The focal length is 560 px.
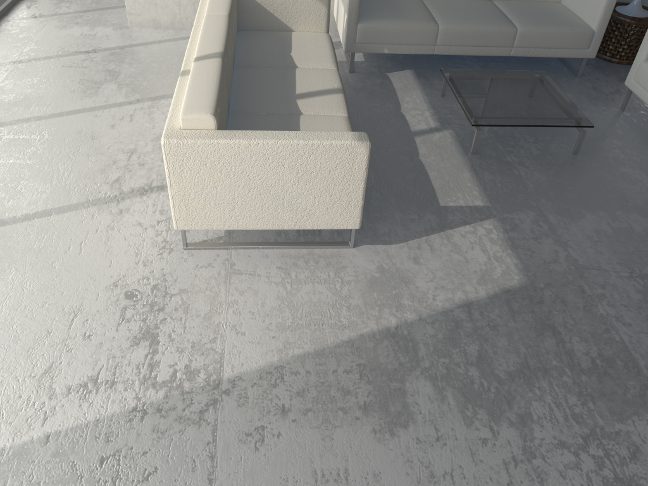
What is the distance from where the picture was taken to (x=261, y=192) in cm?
229

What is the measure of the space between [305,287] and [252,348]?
0.39m

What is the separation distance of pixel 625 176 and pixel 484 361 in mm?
1753

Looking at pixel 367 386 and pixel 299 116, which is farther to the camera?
pixel 299 116

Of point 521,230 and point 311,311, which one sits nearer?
point 311,311

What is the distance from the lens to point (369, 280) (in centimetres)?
244

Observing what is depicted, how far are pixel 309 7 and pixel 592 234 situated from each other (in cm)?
218

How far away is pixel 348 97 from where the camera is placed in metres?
3.78

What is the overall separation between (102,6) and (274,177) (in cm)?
362

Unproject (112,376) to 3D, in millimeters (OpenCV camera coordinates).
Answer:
(-748, 472, 1990)

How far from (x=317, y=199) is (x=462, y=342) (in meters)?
0.82

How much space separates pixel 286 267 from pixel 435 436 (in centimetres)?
97

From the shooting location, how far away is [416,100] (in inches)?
150

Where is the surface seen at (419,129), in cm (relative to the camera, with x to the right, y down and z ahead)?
(59, -71, 350)

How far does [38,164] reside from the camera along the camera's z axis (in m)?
2.98

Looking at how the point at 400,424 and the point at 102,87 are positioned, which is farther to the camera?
the point at 102,87

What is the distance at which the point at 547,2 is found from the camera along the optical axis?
4.40 meters

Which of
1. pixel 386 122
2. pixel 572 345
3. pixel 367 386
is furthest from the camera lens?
pixel 386 122

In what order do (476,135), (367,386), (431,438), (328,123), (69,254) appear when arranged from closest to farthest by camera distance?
(431,438) → (367,386) → (69,254) → (328,123) → (476,135)

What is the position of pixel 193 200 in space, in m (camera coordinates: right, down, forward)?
(-0.53, -0.17, 2.29)

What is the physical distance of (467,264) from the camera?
2555mm

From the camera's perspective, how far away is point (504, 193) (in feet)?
9.87

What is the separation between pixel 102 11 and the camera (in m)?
4.78
